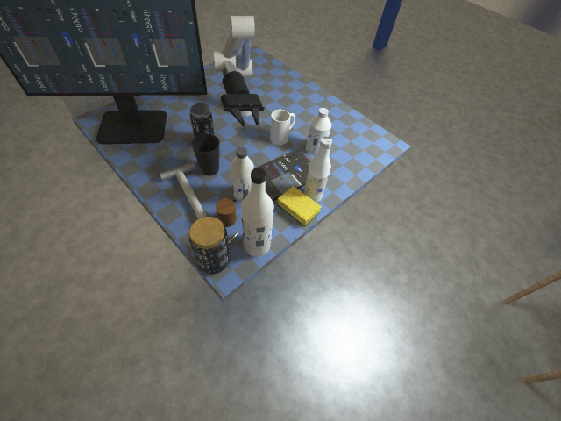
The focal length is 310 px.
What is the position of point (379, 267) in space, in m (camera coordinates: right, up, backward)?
(0.551, -0.321, -1.752)

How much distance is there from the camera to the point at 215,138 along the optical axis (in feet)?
3.151

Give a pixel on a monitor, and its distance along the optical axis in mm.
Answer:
(106, 56), 903 mm

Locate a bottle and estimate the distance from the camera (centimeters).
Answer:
(318, 171), 86.8 centimeters

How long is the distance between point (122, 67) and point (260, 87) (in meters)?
0.548

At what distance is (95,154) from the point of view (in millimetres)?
2084

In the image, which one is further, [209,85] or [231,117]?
[209,85]

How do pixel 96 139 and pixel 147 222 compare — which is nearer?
pixel 96 139

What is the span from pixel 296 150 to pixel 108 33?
639 mm

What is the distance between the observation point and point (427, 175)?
7.171 feet

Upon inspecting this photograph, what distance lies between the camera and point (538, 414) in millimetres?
1394

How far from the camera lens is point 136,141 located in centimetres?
106.8

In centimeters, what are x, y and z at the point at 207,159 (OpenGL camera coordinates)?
(-22.0, 15.4, -94.1)

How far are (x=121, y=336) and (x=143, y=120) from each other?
99.7 centimetres

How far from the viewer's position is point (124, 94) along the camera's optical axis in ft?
3.302

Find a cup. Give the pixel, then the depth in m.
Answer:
(209,158), 0.939 m

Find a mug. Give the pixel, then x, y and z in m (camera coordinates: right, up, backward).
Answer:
(280, 127), at (0.001, 0.279, -1.055)

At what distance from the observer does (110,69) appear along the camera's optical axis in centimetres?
93.6

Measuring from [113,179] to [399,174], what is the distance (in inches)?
74.39

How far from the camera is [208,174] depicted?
100.7 centimetres

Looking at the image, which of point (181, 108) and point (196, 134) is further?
point (181, 108)
